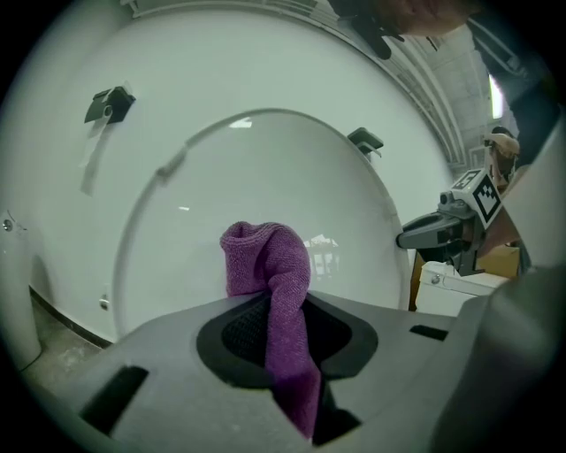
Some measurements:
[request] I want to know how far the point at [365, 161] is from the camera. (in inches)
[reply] 7.0
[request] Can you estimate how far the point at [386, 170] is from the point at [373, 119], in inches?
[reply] 13.8
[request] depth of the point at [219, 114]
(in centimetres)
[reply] 35.7
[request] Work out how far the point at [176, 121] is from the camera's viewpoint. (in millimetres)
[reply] 310
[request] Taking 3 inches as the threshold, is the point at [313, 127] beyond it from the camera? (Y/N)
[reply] Y
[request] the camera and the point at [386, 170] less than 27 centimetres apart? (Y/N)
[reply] N
